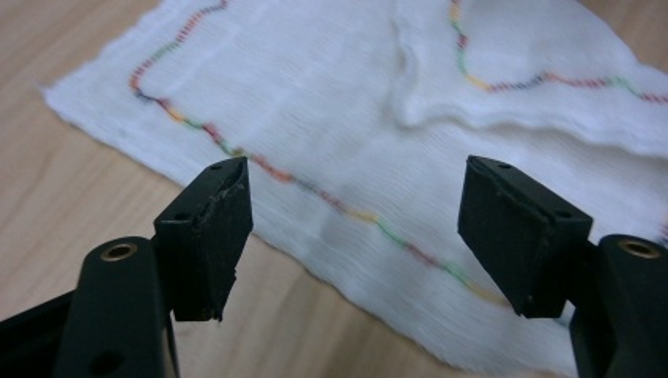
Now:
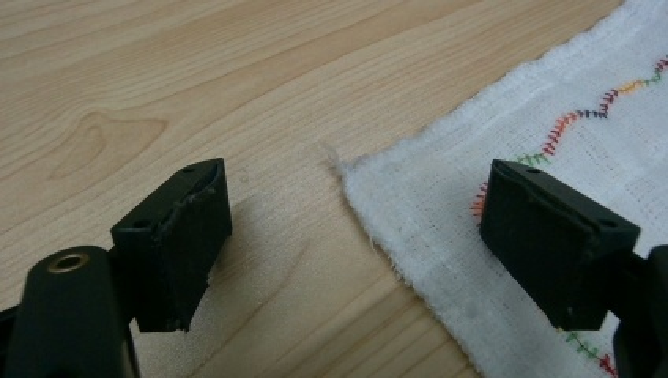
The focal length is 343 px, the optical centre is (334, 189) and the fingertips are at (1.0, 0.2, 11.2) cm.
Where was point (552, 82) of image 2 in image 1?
out of view
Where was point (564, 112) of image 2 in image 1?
[194, 12]
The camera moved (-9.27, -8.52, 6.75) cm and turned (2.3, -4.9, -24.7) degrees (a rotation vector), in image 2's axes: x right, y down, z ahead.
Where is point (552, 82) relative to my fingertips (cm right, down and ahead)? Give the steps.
Same point in image 1: out of view, so can't triangulate
Estimated depth ≈ 13.3 cm
Right of the camera = (x − centre x) × depth ÷ focal length = (552 − 334) × 13.3 ÷ 343 = 8.5 cm
Down from the camera = (y − centre y) × depth ÷ focal length = (82 − 189) × 13.3 ÷ 343 = -4.1 cm
From the fingertips = (right, down, depth) − fingertips = (8.5, -4.1, 13.3) − (1.0, 0.2, 11.2) = (7.5, -4.3, 2.1) cm
If I closed now, would that point be between the fingertips? no
